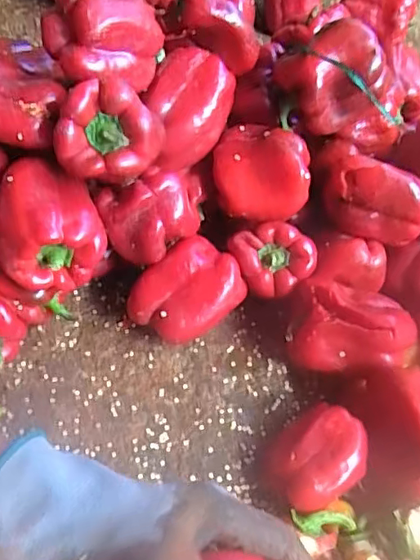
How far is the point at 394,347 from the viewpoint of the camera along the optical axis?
42.7 centimetres

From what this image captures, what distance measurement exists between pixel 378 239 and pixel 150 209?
190 mm

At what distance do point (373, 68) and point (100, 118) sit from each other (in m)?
0.20

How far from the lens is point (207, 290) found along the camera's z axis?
0.46m

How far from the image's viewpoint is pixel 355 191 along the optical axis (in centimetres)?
44.4

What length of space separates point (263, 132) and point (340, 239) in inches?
4.26

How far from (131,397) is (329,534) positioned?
196 millimetres

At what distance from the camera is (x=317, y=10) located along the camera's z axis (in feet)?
1.48

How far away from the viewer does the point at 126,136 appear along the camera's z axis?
40.7 cm

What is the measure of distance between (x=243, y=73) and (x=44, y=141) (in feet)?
0.55

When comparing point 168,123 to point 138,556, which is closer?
point 138,556

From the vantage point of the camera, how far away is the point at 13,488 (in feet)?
0.77

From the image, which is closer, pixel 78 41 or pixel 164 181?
pixel 78 41

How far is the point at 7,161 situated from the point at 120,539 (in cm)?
32.7

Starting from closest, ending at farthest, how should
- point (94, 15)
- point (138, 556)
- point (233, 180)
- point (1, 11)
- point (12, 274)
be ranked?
point (138, 556), point (94, 15), point (12, 274), point (233, 180), point (1, 11)

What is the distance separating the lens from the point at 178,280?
46.9 cm

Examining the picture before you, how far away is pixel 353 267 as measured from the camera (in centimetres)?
46.7

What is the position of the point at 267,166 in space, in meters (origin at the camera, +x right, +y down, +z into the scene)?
(0.047, -0.092, 0.458)

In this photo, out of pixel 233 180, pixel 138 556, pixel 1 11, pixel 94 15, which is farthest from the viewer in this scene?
pixel 1 11

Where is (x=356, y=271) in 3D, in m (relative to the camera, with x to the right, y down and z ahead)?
(0.123, -0.007, 0.467)

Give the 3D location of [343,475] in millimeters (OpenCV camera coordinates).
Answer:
(99, 144, 404)

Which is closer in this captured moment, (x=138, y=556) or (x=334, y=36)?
(x=138, y=556)

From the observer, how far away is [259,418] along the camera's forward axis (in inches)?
18.67
